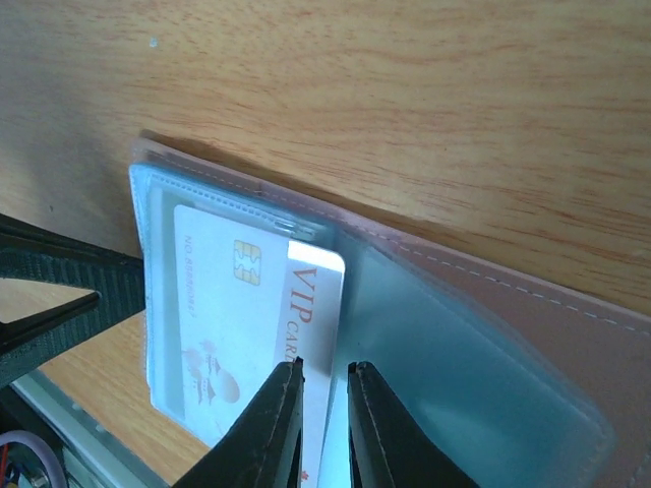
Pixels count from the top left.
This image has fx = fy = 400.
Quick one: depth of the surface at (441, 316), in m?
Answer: It's 0.090 metres away.
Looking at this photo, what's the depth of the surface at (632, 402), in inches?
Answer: Roughly 2.9 inches.
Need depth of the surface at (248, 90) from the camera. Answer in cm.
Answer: Maybe 10.6 centimetres.
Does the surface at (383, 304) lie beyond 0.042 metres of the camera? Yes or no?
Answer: Yes.
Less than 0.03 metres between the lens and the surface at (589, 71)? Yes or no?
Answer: No.
